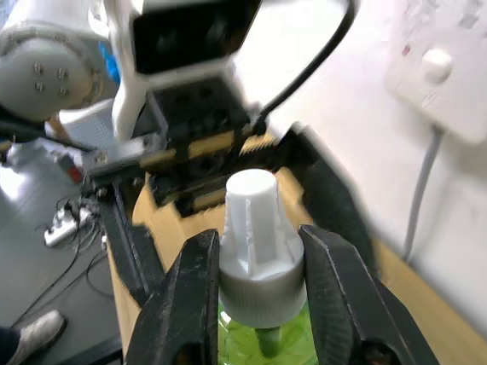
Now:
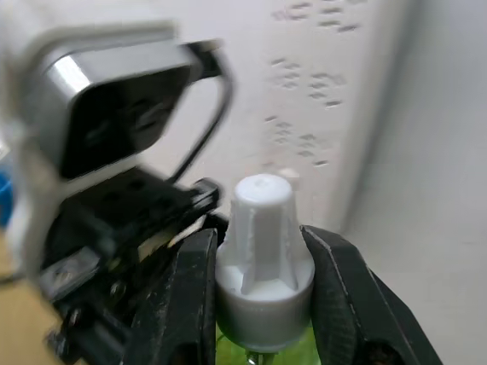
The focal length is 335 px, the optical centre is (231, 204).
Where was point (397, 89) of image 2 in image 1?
out of view
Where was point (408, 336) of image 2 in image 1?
on the gripper
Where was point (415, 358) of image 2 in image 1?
on the gripper
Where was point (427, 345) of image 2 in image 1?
on the gripper
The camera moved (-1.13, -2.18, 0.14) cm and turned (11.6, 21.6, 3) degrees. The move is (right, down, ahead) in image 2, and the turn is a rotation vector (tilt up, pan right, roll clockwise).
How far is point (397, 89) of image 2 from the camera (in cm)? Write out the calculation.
Same point in image 1: out of view, so can't triangulate
Depth: about 21.0 cm
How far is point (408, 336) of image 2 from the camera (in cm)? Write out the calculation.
Same point in image 1: it moves with the camera, so can't triangulate
Depth: about 6.0 cm
